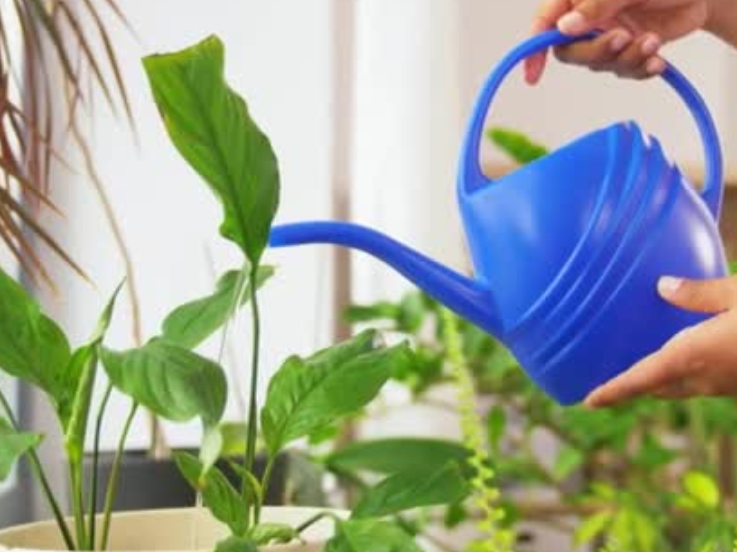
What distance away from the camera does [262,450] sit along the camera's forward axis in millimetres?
1397

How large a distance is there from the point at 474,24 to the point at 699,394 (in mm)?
1982

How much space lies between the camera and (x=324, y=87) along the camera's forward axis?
7.26 feet

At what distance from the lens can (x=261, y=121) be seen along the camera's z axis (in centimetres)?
219

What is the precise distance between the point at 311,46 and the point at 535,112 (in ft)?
2.27

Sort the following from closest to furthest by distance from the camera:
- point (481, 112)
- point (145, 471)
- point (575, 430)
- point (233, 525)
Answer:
point (233, 525) → point (481, 112) → point (145, 471) → point (575, 430)

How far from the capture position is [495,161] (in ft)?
8.70

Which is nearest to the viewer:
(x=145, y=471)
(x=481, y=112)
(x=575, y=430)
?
(x=481, y=112)

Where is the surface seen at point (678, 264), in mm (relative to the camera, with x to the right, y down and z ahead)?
(165, -6, 737)

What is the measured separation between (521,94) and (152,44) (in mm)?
922

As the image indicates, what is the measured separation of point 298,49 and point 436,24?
265 millimetres

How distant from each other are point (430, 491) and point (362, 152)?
1462mm

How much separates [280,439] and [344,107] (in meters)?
1.71

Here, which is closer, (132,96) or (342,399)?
(342,399)

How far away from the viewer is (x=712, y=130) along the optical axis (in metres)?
0.86

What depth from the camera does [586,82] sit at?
2.77m

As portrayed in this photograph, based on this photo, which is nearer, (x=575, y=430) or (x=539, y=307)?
(x=539, y=307)

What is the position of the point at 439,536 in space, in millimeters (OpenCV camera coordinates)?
(105, 383, 2027)

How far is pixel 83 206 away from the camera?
6.74 ft

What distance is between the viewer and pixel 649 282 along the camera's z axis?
0.72m

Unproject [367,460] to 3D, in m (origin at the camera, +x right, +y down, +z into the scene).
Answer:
(0.00, 0.19, 1.42)

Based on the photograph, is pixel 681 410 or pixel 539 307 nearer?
pixel 539 307

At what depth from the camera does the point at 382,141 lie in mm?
2058
